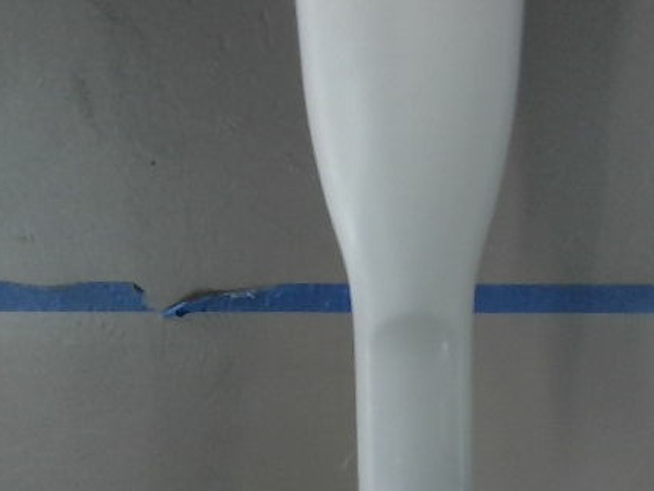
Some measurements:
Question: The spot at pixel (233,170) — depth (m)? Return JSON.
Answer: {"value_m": 0.201}

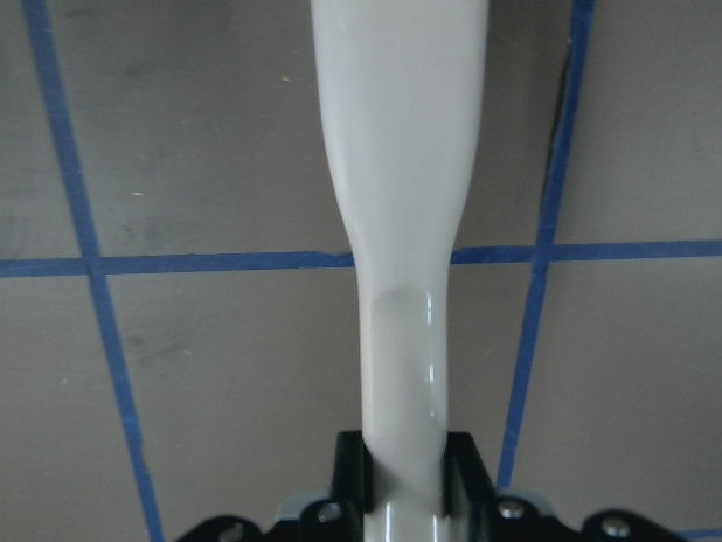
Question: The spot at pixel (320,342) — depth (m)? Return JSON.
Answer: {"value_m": 0.310}

